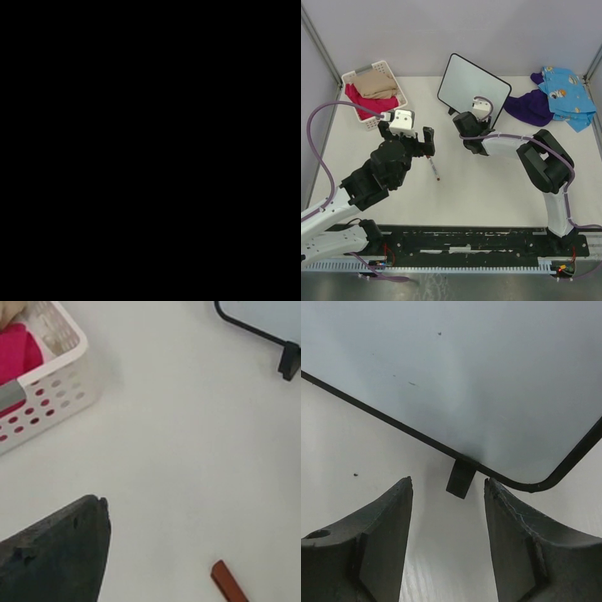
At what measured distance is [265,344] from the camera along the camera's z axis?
55.2 centimetres

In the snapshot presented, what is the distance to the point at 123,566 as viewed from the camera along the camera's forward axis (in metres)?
0.45

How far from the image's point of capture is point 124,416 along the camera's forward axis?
530 millimetres

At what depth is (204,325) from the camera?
576 mm

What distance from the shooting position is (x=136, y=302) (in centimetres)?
60.7

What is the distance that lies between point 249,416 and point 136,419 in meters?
0.10

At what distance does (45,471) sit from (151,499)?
0.10 meters

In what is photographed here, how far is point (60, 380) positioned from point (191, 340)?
0.15 m

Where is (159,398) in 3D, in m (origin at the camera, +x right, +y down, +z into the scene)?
(0.010, -0.050, 0.536)

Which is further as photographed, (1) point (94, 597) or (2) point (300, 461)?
(2) point (300, 461)

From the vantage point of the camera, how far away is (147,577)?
0.45m

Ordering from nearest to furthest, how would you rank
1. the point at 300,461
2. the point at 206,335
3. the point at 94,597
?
the point at 94,597 < the point at 300,461 < the point at 206,335

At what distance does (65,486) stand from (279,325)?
0.24 m

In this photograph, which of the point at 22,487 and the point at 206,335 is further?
the point at 206,335

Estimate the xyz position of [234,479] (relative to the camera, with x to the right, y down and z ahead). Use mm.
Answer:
(73, 24, 478)

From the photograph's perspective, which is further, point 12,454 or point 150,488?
point 12,454

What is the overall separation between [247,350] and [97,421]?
0.16 meters

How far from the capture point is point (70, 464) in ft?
1.68

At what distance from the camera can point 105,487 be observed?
494 mm

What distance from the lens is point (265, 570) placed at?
1.419 feet

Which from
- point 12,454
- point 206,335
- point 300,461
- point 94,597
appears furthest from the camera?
point 206,335

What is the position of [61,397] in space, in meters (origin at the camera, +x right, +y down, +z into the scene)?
(-0.074, -0.047, 0.510)

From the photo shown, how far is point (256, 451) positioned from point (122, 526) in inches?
5.15
